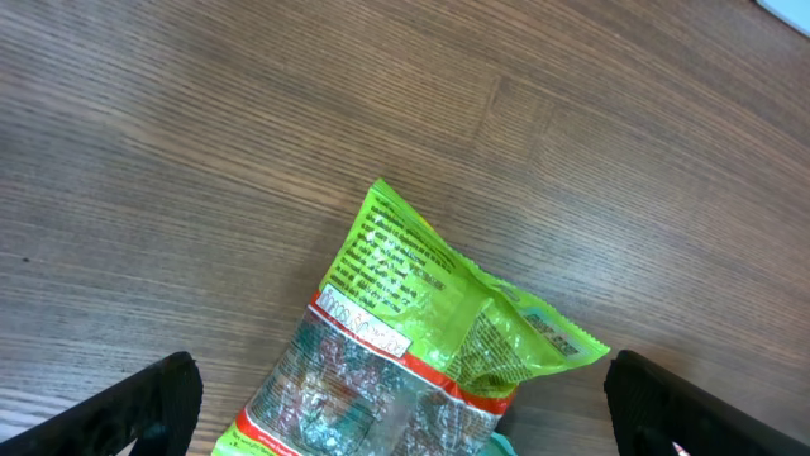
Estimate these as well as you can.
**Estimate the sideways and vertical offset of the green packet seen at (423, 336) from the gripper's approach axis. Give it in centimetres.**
Shift 1 cm to the right and 6 cm down.

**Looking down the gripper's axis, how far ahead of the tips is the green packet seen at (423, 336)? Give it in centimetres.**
8 cm or so.

